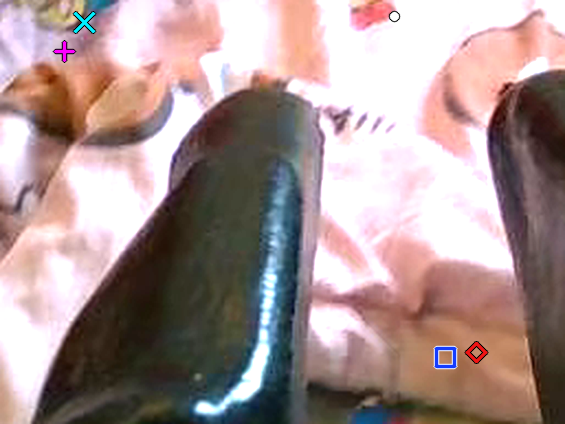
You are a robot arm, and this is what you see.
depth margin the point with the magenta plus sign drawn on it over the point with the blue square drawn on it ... 23 centimeters.
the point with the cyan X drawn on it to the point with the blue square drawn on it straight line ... 41 centimeters.
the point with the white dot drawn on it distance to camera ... 71 centimeters.
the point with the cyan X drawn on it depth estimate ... 70 centimeters.
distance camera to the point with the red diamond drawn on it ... 44 centimeters.
